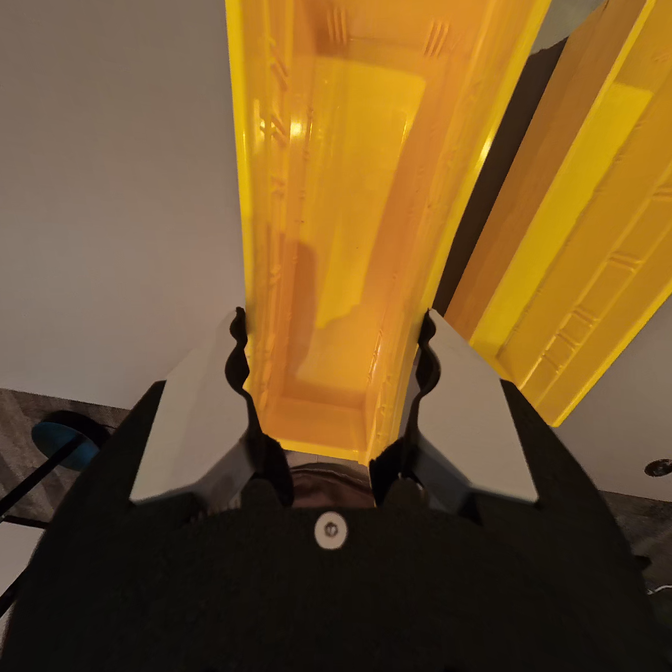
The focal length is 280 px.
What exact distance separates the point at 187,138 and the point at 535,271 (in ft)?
1.17

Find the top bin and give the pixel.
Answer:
(345, 182)

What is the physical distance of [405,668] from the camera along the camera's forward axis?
36mm

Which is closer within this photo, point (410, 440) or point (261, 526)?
point (261, 526)

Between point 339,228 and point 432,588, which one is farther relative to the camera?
point 339,228

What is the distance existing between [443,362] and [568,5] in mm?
291

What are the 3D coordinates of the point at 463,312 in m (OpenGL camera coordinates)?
(0.113, 0.021, -0.250)

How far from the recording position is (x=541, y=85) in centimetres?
21.9

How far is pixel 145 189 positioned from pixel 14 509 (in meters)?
2.99

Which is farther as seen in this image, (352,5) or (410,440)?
(352,5)

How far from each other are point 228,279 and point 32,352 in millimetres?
337

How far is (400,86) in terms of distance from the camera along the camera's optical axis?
0.18 metres

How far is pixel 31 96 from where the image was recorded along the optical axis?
25.6cm

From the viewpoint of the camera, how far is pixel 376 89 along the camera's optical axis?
18.0 centimetres

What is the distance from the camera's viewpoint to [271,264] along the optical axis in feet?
0.52

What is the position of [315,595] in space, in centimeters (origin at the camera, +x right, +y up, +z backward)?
(-0.3, -3.9, -4.2)

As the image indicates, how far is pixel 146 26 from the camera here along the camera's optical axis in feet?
0.74

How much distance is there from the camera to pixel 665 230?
189mm
